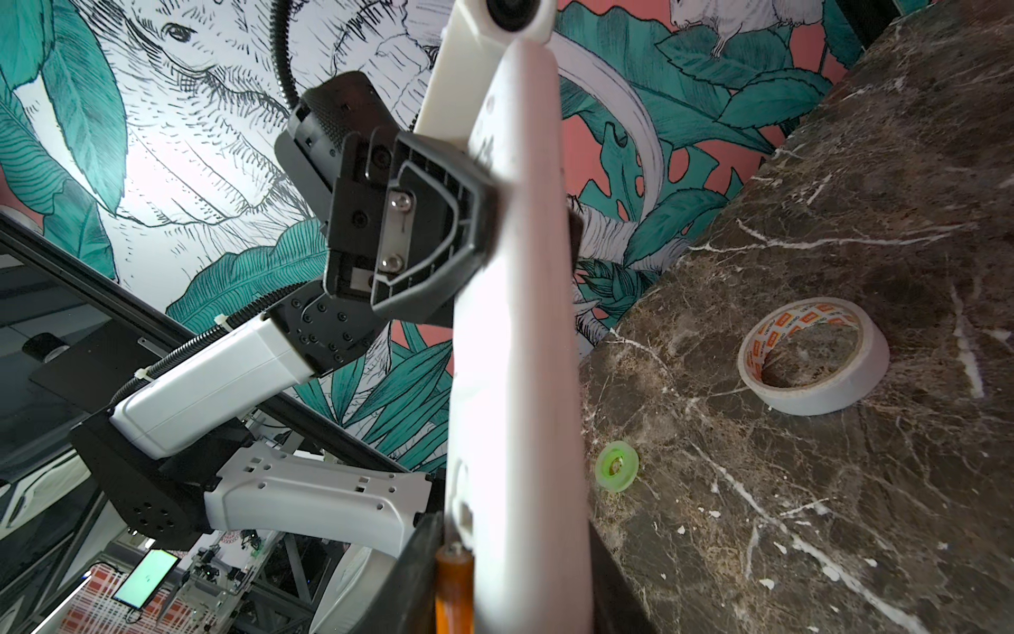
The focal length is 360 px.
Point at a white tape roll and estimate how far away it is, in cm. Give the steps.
Position in the image: (815, 399)
Edge pixels: (775, 310), (850, 404)
Apparent span = sqrt((850 - 775)^2 + (404 - 310)^2) = 120 px
Real span: about 9.1 cm
Distance = focal length * real span / apparent span = 360 * 9.1 / 120 = 27.3 cm
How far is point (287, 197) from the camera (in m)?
0.55
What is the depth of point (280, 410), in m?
0.64
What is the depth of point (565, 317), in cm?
7.5
